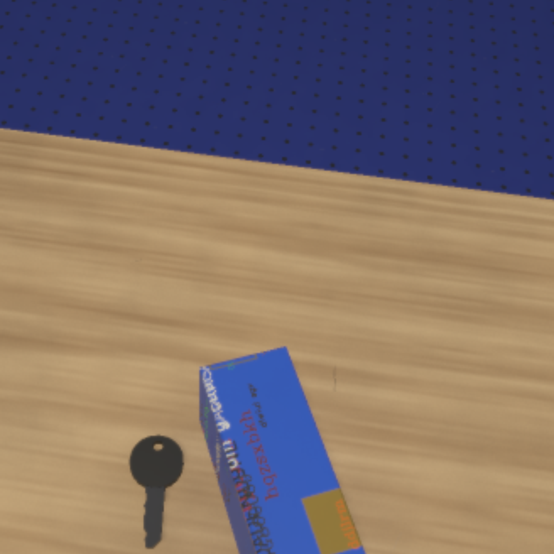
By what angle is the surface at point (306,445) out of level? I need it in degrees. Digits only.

0

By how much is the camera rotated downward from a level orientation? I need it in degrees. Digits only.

55

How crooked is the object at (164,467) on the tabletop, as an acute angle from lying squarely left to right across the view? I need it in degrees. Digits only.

81

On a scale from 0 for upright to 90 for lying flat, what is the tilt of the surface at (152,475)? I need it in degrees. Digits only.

89

